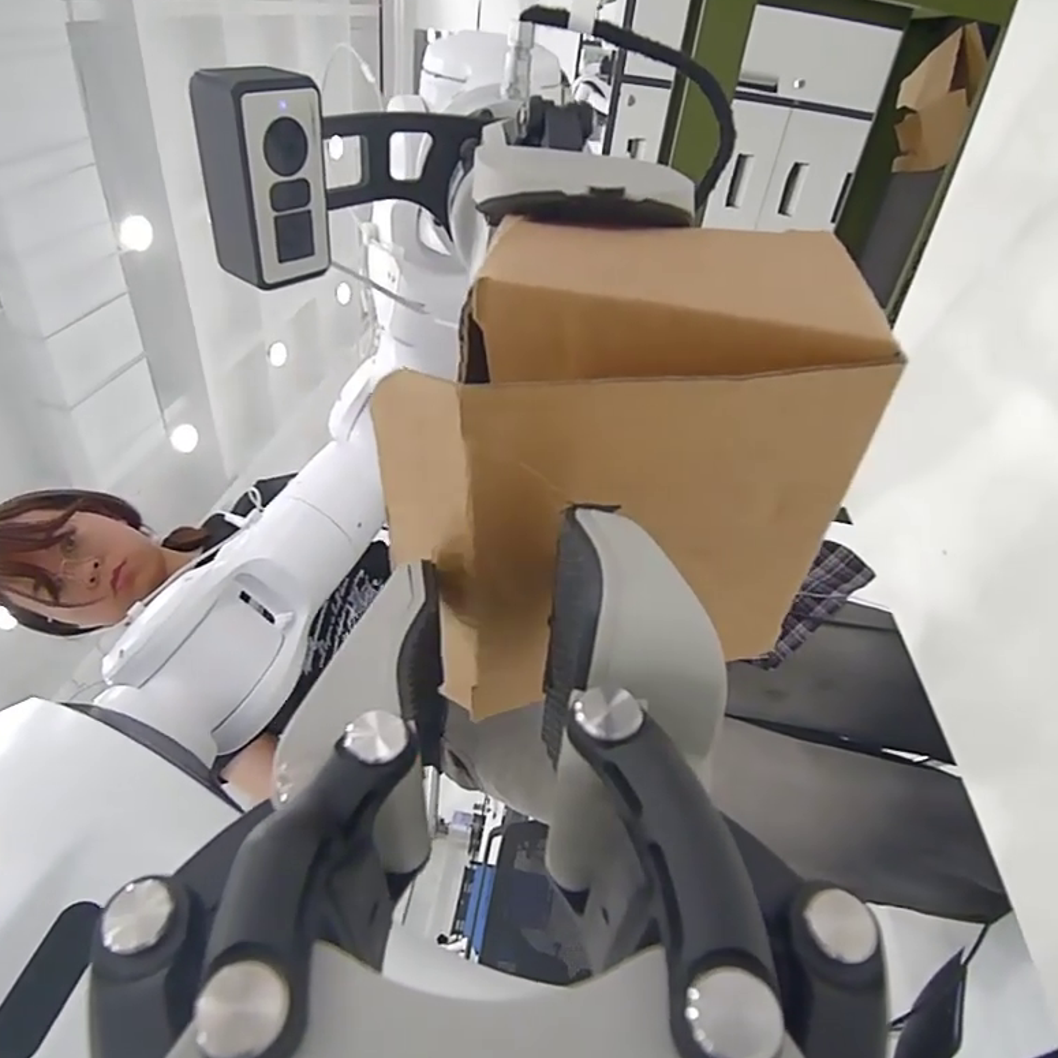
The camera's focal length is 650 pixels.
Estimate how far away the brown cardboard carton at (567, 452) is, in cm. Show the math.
Physical size ~ 11.5 cm
Opposite edges: (387, 493), (896, 380)
Size in pixels = sqrt((896 - 387)**2 + (493 - 380)**2) = 521 px
Distance from the camera = focal length * physical size / size in pixels = 650 * 11.5 / 521 = 14.3 cm
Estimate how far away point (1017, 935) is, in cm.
57.9
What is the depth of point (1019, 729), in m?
0.319
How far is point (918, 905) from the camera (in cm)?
69.3
